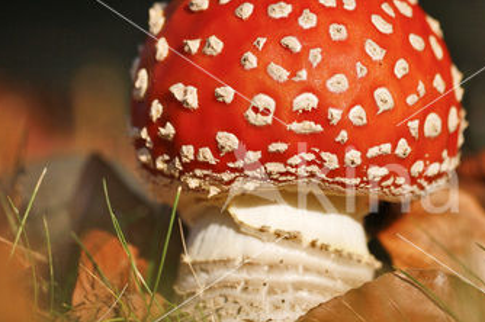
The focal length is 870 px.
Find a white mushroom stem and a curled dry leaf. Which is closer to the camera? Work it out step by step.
White mushroom stem: at (272, 258), depth ≈ 19.1 cm
Curled dry leaf: at (416, 319), depth ≈ 16.1 cm
Comparison: 16.1 < 19.1
Closer to the camera: curled dry leaf
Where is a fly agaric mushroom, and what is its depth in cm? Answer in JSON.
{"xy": [289, 124], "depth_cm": 17.3}
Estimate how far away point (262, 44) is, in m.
0.17
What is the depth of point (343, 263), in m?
0.20
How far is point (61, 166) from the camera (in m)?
0.25
